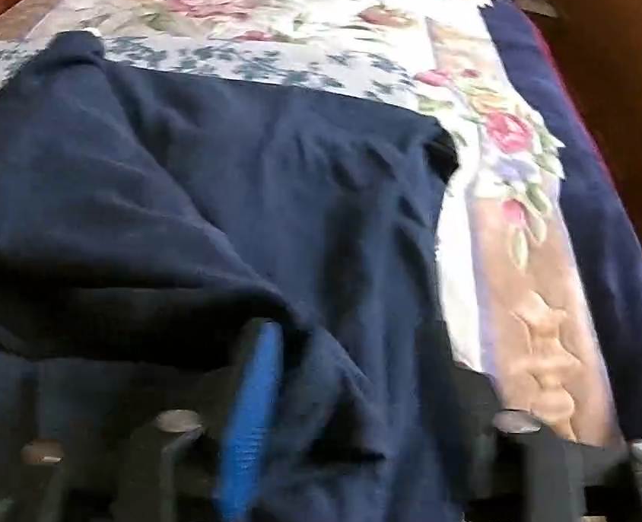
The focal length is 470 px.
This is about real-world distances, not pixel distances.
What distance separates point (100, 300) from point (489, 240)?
512 millimetres

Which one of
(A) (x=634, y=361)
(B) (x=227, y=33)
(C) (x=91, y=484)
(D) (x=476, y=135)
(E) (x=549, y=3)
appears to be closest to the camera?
(C) (x=91, y=484)

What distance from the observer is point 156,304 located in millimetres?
168

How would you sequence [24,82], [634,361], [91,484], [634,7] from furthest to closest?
[634,7] → [634,361] → [24,82] → [91,484]

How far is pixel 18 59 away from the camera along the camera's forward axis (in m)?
0.339

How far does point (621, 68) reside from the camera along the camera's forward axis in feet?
4.095

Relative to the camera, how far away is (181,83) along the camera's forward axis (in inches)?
11.37

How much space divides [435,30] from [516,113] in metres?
0.342

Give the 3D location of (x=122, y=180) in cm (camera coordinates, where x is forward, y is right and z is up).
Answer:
(20.3, -9.1, 3.5)

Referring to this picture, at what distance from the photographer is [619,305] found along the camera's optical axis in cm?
51.6

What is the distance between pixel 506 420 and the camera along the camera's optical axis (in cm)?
8.0

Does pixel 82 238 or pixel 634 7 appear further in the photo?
pixel 634 7

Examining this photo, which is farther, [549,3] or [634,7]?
[549,3]

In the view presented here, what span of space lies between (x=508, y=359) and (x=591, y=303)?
14.8 centimetres

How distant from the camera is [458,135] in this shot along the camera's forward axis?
72.3 cm

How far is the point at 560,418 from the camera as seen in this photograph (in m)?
0.438

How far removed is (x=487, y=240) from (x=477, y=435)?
1.780 ft

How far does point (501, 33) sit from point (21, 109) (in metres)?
1.118

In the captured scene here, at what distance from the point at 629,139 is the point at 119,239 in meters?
1.518

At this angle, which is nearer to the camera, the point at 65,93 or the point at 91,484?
the point at 91,484

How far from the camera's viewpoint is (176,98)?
0.279m

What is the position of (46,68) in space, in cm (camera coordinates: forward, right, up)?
(24.3, -17.2, 11.4)

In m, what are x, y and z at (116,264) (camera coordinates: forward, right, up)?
(0.174, -0.079, -0.002)
